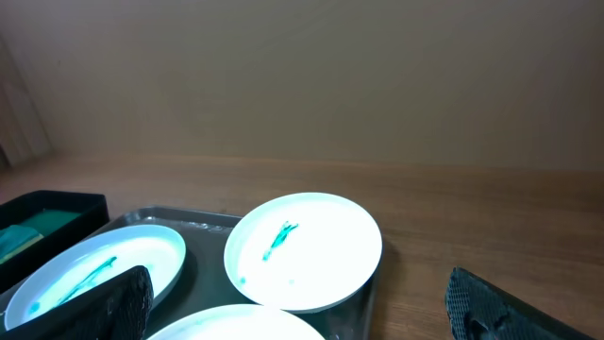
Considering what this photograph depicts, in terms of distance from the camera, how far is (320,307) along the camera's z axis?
0.930 feet

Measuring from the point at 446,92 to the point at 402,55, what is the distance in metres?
0.099

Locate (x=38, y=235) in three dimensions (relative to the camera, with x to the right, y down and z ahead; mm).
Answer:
(-375, 96, 435)

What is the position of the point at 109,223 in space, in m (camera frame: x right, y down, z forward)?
(-0.291, 0.083, 0.466)

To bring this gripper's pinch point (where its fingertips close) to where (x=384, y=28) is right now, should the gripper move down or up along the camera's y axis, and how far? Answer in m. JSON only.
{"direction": "up", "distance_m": 0.268}

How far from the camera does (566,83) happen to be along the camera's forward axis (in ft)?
1.532

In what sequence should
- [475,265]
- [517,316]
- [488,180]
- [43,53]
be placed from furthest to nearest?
[43,53] → [488,180] → [475,265] → [517,316]

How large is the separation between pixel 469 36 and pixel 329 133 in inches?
11.26

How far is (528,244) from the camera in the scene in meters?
0.366

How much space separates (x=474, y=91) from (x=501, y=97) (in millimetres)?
44

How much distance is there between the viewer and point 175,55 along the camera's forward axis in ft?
2.124

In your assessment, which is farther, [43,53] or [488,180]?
[43,53]

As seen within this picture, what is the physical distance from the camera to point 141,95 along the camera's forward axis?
724 mm

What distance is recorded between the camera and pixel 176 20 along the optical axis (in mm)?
612

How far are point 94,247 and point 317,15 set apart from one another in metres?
0.502

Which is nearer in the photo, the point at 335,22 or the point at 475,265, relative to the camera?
the point at 475,265

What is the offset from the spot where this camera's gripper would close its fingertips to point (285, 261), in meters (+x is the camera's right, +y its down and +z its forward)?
(-0.016, 0.074, 0.268)

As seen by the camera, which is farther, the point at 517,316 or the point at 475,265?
the point at 475,265

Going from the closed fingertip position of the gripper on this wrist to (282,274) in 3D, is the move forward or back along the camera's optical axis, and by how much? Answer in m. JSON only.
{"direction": "forward", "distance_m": 0.251}

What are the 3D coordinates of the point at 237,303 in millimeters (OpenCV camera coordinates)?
(-66, 143, 324)

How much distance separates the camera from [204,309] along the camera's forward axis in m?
0.322

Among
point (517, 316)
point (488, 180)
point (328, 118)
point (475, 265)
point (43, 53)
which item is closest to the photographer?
point (517, 316)

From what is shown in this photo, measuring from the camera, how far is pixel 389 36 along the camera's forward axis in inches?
20.13

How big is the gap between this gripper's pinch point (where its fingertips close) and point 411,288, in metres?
0.273

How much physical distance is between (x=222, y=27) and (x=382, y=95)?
334 millimetres

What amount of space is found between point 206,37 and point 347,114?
32.2 centimetres

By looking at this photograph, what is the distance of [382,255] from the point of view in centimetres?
37.2
